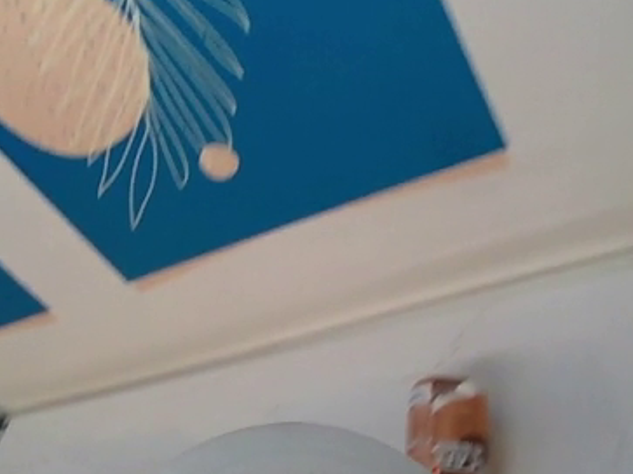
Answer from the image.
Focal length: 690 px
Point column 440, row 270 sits 65.1 cm from the camera.
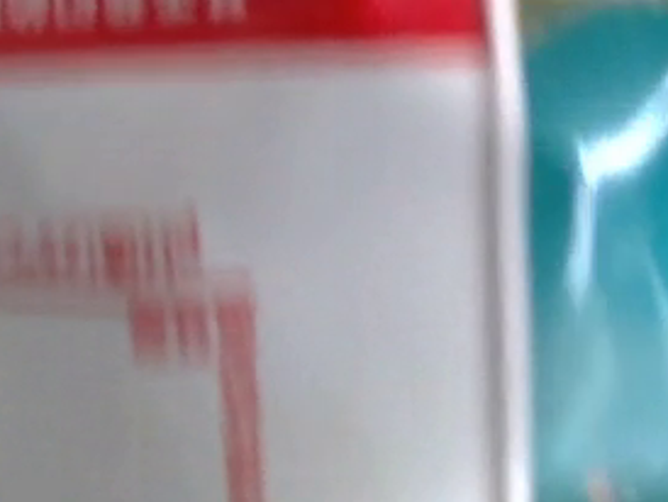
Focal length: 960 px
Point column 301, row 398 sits 5.2 cm from the camera.
